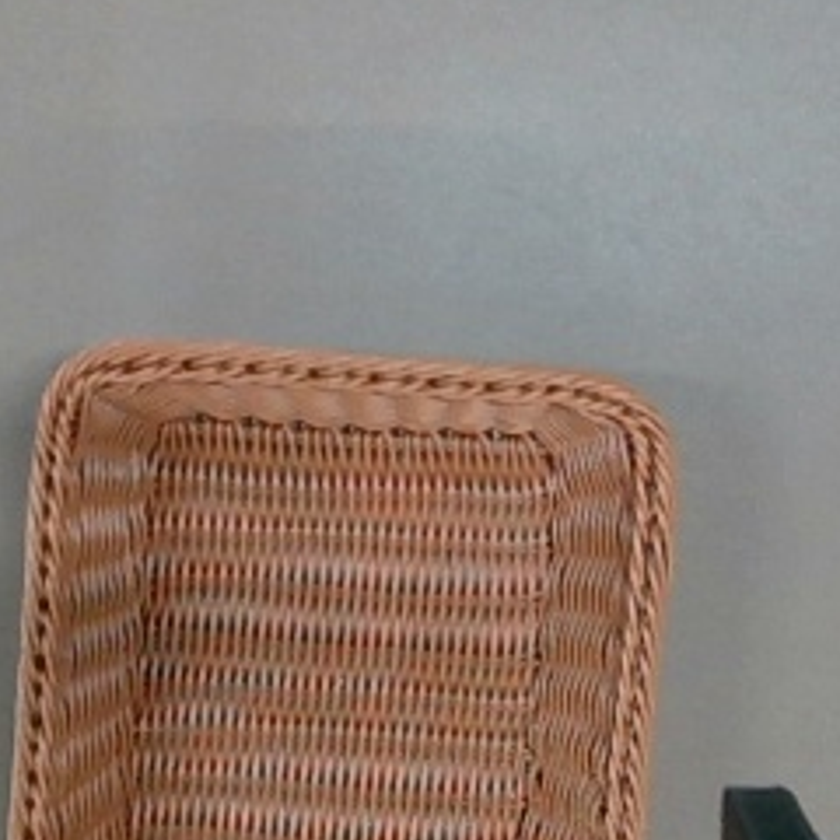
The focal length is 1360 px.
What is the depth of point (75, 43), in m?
0.569
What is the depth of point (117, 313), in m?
0.573
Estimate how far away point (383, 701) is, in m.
0.576
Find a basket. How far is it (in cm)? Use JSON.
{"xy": [348, 596], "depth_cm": 57.5}
